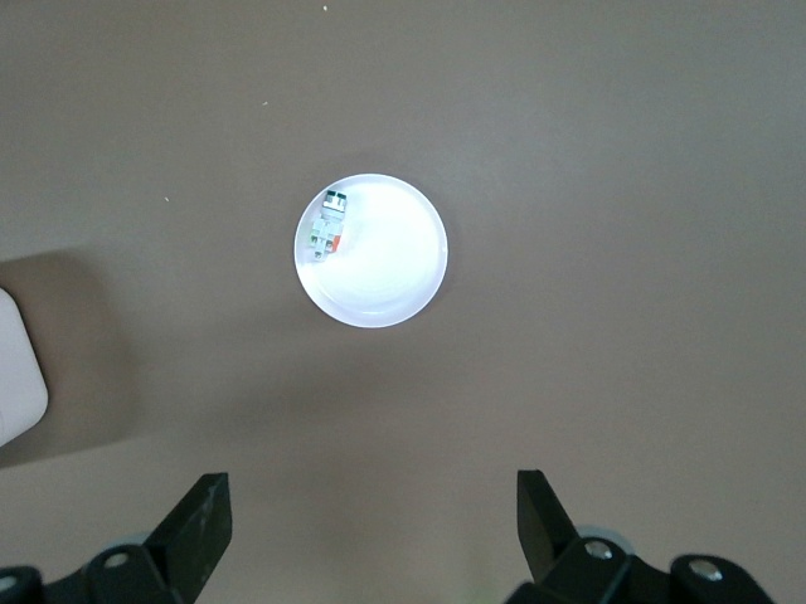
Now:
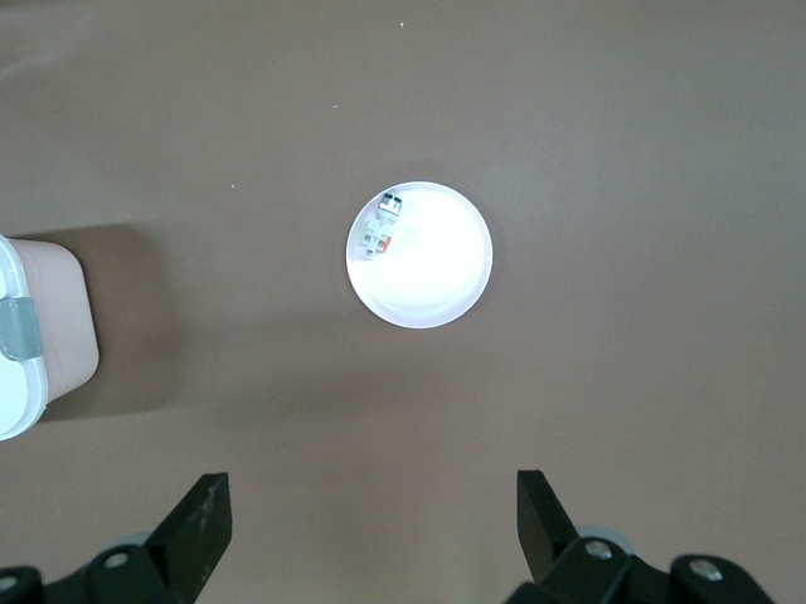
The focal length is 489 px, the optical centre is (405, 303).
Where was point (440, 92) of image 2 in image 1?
[373, 77]
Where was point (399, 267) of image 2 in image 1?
[352, 266]
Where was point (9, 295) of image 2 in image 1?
out of view
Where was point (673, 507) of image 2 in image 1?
[657, 478]
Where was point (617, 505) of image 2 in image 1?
[602, 482]
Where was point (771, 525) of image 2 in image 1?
[755, 483]
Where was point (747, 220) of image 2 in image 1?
[704, 180]
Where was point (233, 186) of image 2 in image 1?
[167, 200]
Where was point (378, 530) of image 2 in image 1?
[363, 536]
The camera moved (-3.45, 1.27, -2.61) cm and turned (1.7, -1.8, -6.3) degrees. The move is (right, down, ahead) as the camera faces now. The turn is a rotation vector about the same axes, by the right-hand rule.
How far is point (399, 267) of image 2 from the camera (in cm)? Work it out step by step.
Match in image 1: (352, 266)
Lens distortion: small
Corrected for the turn = (352, 266) rotated by (-1.7, 1.8, 6.3) degrees = (371, 276)
Parallax in x = 371 - 399 = -28 px
Pixels from centre = 371 - 405 = -34 px
Depth = (focal length * move right - pixels from centre * move ahead) / parallax = (489 * (-3.45) - (-34) * (-2.61)) / (-28) = (-1687.05 - 88.74) / (-28) = -1775.79 / (-28) = 63.4 cm
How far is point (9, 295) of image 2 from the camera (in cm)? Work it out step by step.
Match in image 1: out of view, so can't triangulate
Estimated depth ≈ 49.9 cm
